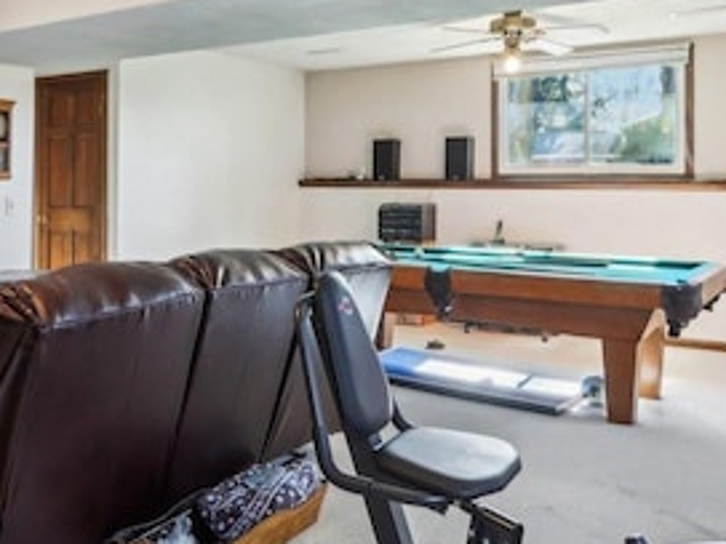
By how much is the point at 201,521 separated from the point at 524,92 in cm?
561

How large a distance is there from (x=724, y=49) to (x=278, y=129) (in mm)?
3886

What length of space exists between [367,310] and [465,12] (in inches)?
56.3

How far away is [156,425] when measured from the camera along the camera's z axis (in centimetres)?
247

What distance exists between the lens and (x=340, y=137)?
819 cm

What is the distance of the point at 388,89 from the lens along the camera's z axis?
7865 mm

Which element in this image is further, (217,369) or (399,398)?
(399,398)

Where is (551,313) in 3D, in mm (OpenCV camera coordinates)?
(958, 195, 4438)

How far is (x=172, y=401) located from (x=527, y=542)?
1372 mm

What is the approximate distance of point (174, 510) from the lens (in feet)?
8.85

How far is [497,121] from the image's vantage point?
291 inches

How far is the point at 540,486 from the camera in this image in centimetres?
354

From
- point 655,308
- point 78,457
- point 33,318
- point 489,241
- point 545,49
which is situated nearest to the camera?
point 33,318

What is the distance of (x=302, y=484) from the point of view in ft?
9.73

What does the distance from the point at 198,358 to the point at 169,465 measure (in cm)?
41

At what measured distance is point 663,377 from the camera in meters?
5.55

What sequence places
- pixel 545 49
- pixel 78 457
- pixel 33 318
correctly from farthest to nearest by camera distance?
pixel 545 49
pixel 78 457
pixel 33 318

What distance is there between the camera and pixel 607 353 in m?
4.52

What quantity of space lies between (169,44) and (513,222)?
3.87 metres

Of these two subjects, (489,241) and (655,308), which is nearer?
(655,308)

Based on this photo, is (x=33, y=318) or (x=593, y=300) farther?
(x=593, y=300)

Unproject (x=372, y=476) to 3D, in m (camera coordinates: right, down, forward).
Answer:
(0.01, 0.54, 2.27)

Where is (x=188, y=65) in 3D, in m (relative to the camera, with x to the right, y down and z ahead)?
(-1.48, -1.74, 6.45)
